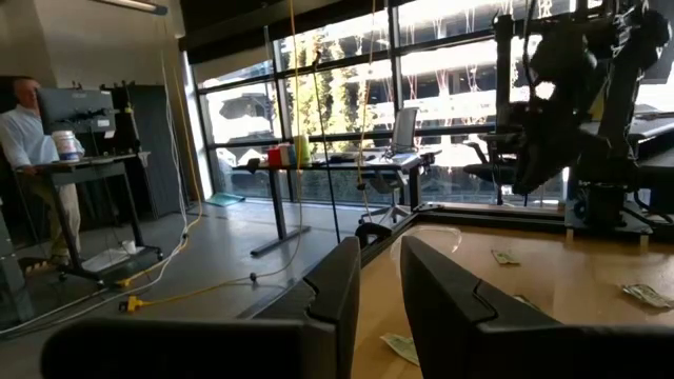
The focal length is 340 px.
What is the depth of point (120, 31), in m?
3.782
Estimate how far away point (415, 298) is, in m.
0.086
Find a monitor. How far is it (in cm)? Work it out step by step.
Location: (78, 111)
Endpoints: (76, 89), (77, 132)
Size in pixels = sqrt((77 - 76)^2 + (132 - 89)^2) = 43 px
True size ≈ 30.4 cm
Distance from the camera = focal length * true size / size in pixels = 340 * 30.4 / 43 = 240.4 cm
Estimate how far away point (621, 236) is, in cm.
59.9
